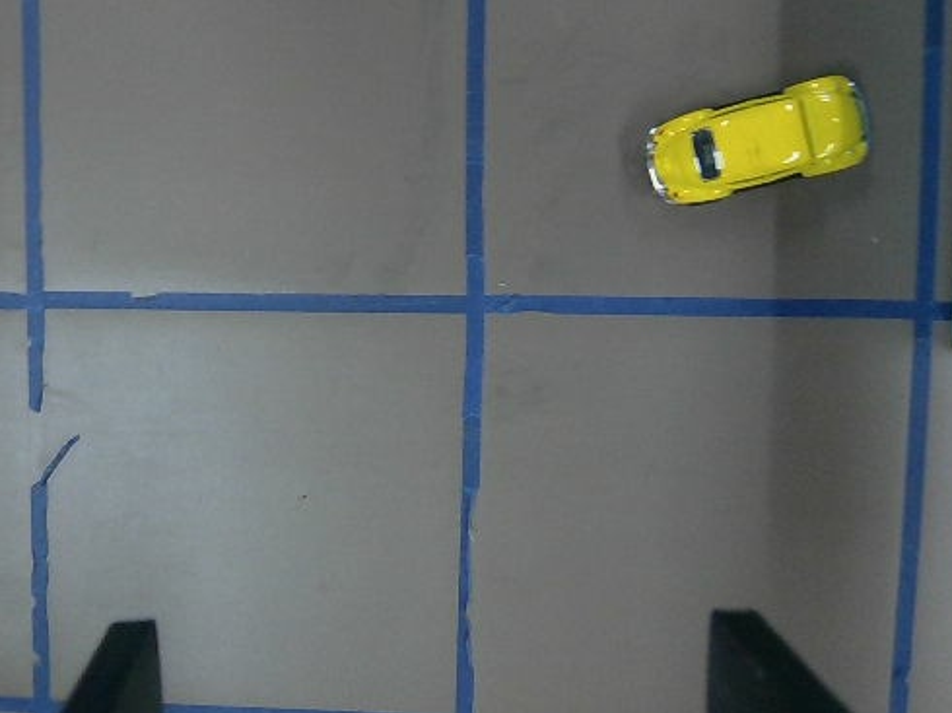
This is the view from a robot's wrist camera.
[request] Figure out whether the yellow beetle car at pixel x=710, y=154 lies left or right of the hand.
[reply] Right, no doubt.
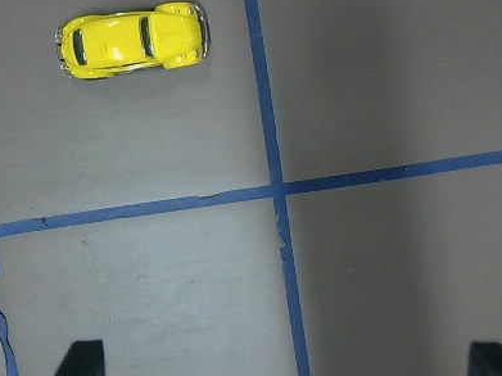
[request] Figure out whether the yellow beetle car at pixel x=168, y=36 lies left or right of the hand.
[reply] Left, no doubt.
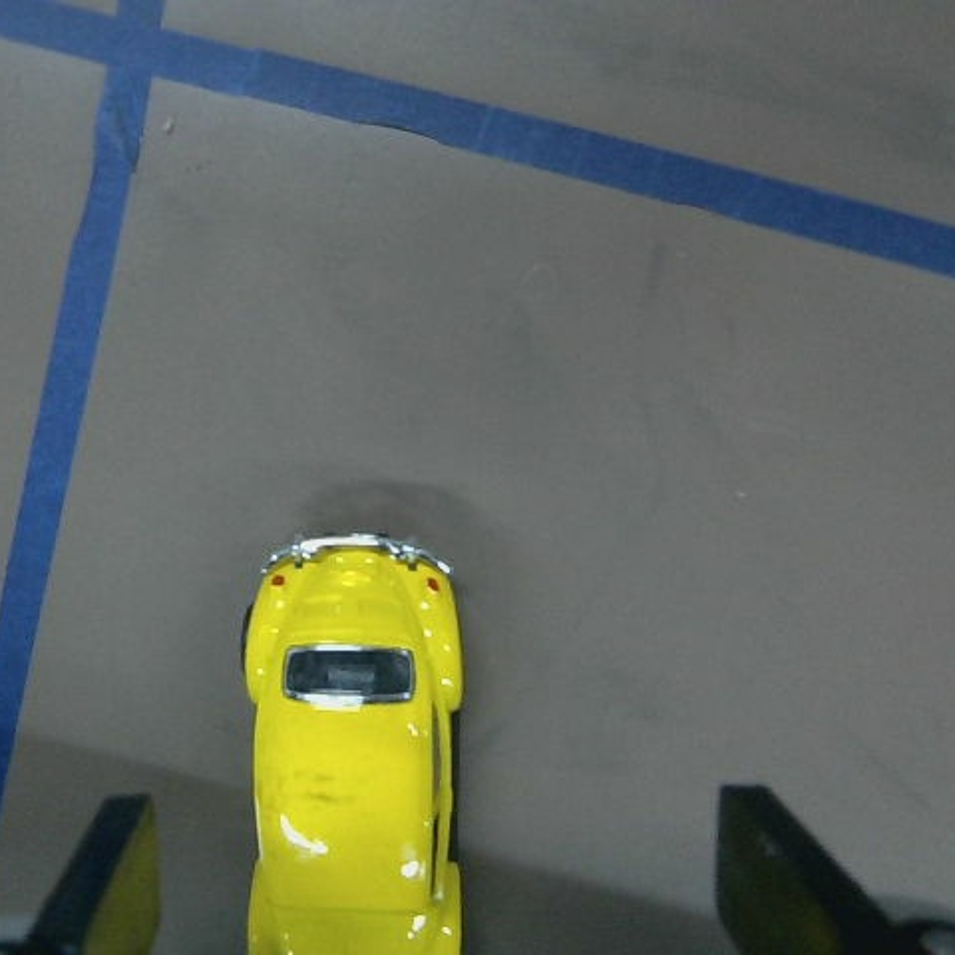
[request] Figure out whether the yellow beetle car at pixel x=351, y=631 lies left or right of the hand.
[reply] Left, no doubt.
